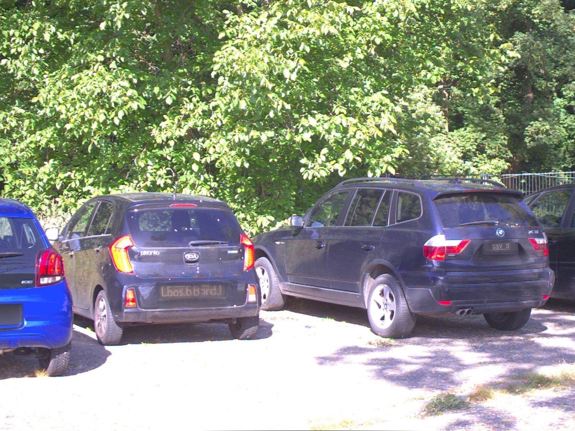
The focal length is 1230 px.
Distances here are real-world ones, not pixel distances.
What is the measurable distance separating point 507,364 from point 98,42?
11586mm

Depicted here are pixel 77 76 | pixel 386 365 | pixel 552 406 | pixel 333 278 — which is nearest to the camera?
pixel 552 406

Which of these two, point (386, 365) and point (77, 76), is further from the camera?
point (77, 76)

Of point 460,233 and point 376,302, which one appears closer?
point 460,233

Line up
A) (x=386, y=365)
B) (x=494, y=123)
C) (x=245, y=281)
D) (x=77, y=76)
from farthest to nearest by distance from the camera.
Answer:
(x=494, y=123) → (x=77, y=76) → (x=245, y=281) → (x=386, y=365)

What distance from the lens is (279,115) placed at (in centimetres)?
1872

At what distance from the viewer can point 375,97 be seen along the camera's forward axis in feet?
66.9

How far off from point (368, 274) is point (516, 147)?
25646mm

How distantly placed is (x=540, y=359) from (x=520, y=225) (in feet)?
4.97

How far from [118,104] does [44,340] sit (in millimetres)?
10542

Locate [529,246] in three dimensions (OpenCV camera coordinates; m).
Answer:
(2.48, 0.32, 12.61)

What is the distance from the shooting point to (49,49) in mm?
20757

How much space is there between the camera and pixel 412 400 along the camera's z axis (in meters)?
9.33

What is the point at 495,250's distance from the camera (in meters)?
12.6

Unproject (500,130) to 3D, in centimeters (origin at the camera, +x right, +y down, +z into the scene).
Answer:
(627, -247, 3611)

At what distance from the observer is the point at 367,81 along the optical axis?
20654 millimetres

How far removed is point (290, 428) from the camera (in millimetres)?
8203

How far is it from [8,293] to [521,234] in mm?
5548

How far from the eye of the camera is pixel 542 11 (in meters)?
38.4

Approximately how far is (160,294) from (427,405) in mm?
3385

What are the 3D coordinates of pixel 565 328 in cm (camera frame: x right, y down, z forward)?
(318, 129, 1406)

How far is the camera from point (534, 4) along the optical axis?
3780 centimetres
